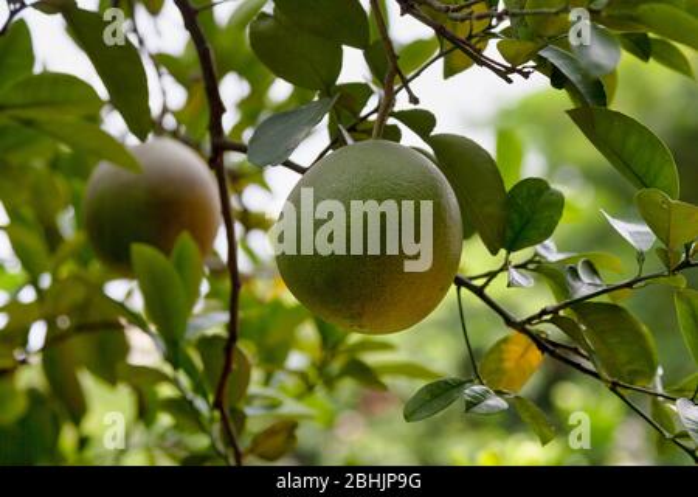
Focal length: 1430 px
How much distance separates the camera from the blurred pomelo fruit seen at (151,202)? Measure in cm.
Answer: 125.5
Now determine: the yellowing leaf seen at (511,362) or the green pomelo fruit seen at (382,272), which is farther from the camera?
Answer: yellowing leaf
From the camera, how far is the green leaf seen at (115,69)? Measure in cm.
Answer: 99.9
I'd like to know the distance between the green pomelo fruit seen at (382,272) and the blurred pomelo fruit seen at (151,202). Measure in cm.
Answer: 42.3
Depth comparison between the dark green leaf seen at (84,139) and pixel (355,278): which is farther?
Answer: dark green leaf seen at (84,139)
